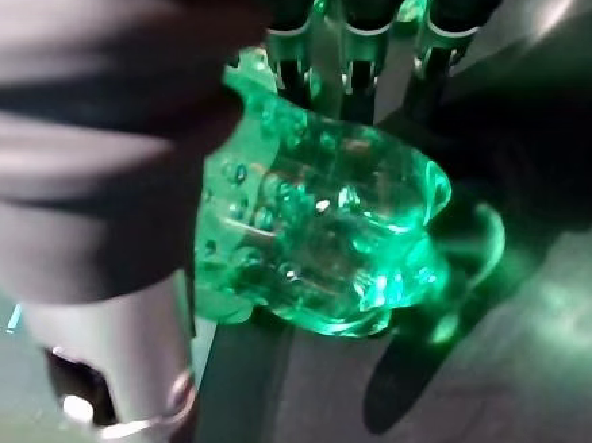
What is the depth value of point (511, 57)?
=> 14.5 centimeters.
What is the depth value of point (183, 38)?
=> 4.9 centimeters.
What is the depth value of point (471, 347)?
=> 12.3 centimeters.
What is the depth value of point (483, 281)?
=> 12.5 centimeters.
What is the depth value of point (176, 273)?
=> 7.0 centimeters.
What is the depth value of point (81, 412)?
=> 7.2 centimeters.
